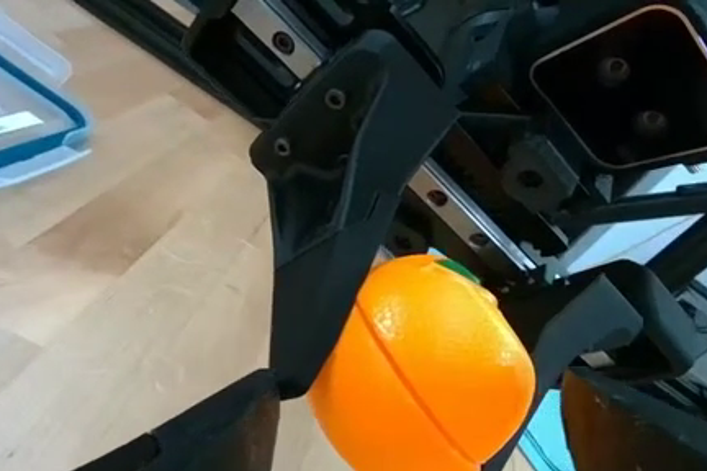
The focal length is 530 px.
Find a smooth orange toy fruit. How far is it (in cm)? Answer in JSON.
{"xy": [423, 390], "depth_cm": 11.1}
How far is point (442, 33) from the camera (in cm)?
13.8
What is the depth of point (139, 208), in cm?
35.9
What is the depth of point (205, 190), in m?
0.418
